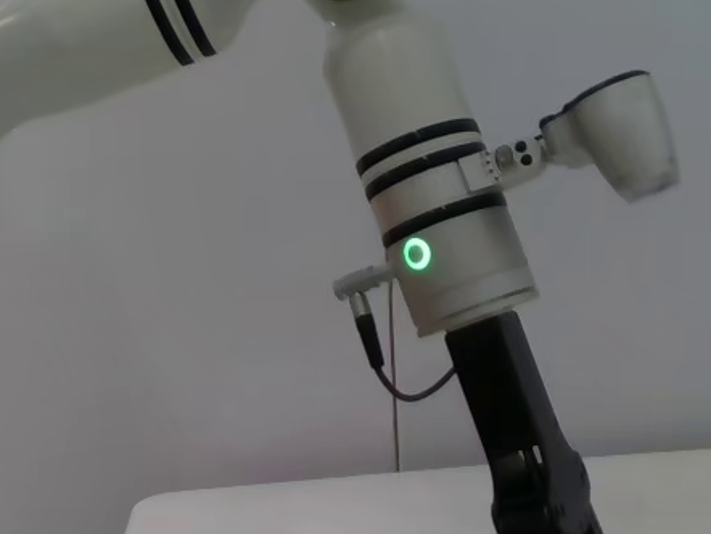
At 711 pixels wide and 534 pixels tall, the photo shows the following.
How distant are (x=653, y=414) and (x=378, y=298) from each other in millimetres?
266

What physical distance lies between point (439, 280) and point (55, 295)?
48.4 centimetres

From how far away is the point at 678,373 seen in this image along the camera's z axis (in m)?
0.863

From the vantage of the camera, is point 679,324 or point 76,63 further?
point 679,324

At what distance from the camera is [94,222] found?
815mm

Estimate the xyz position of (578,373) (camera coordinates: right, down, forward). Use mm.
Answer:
(196, 94, 858)

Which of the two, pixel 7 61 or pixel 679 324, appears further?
pixel 679 324

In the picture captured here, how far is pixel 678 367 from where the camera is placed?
86.2 centimetres

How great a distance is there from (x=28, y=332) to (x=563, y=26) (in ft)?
1.691

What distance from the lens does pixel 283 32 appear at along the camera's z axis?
31.30 inches

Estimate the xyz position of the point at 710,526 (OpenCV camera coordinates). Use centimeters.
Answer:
(25.7, 18.8, 71.2)

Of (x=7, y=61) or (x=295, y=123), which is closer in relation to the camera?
(x=7, y=61)

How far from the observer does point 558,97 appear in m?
0.814

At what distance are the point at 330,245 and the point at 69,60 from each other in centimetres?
42.7

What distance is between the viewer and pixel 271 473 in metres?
0.856

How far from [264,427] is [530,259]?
0.272 metres

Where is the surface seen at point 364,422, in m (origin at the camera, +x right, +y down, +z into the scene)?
(0.008, 0.136, 0.853)

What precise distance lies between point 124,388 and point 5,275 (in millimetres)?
137

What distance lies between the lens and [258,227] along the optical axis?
0.822 meters

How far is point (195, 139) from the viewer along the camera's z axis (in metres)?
0.807

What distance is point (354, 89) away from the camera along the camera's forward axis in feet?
1.471
